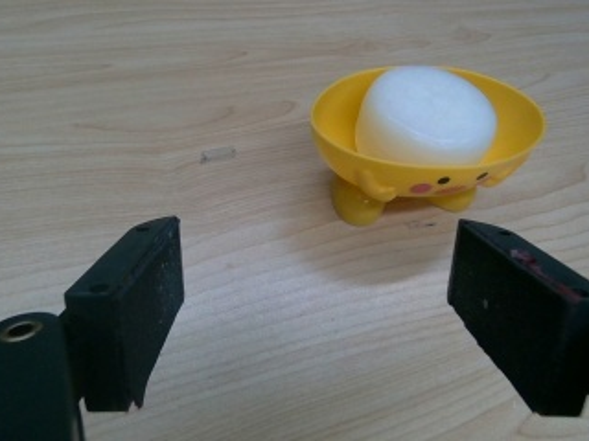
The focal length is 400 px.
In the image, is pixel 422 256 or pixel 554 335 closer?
pixel 554 335

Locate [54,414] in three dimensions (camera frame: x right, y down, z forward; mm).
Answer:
(-29, 24, 47)

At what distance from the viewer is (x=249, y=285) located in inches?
7.65

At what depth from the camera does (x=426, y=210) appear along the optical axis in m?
0.24

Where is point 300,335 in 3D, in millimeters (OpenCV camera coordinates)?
(3, 53, 185)

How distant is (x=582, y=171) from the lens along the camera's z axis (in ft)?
0.92

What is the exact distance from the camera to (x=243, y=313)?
0.19m

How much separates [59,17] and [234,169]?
7.89 inches

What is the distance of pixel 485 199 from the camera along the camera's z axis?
252mm

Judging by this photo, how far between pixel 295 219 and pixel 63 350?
16.7cm

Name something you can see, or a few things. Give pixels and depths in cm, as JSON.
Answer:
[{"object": "white rounded soft-looking block", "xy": [426, 114], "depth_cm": 18.6}]

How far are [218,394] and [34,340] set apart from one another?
11.8cm

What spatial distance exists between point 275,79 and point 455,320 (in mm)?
199

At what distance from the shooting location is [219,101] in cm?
26.8

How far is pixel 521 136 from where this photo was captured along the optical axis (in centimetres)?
21.7

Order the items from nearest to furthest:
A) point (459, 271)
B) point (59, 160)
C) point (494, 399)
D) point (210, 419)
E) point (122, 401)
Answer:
1. point (122, 401)
2. point (459, 271)
3. point (210, 419)
4. point (494, 399)
5. point (59, 160)

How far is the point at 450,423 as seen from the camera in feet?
0.57

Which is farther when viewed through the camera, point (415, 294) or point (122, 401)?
point (415, 294)
